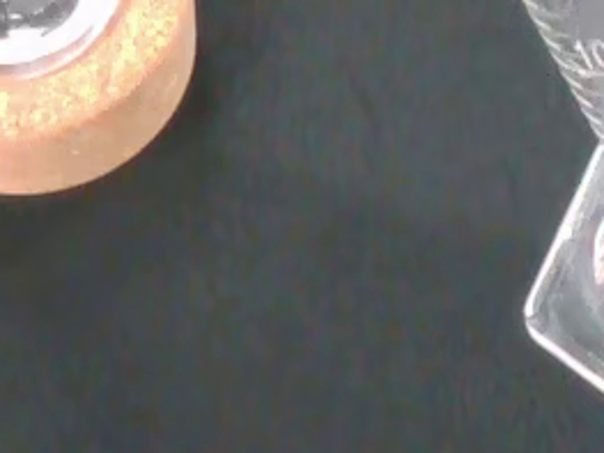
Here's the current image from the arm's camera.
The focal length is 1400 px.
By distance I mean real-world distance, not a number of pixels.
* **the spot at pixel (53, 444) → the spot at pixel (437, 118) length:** 11.6cm
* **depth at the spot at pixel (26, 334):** 30.7cm
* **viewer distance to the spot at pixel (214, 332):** 30.9cm
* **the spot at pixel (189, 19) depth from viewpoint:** 31.5cm
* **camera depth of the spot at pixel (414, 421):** 30.3cm
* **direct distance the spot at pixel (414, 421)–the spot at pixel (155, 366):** 5.7cm
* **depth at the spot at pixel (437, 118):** 33.1cm
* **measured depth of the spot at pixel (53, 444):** 29.8cm
